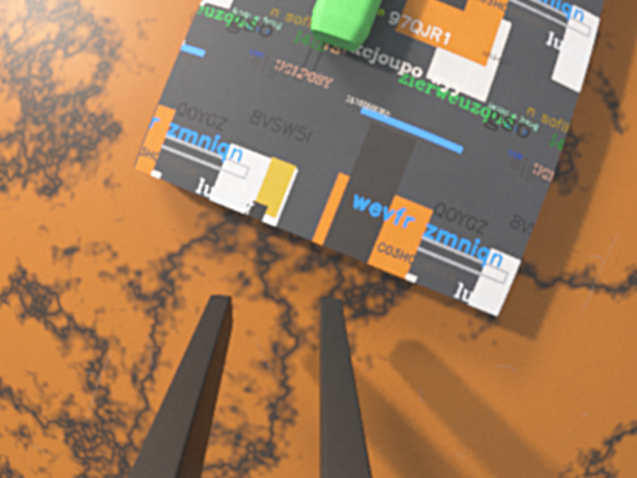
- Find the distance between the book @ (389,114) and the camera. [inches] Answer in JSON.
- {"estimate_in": 6.3}
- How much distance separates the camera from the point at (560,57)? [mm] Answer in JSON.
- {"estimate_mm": 153}
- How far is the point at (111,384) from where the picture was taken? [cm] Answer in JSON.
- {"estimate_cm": 19.2}
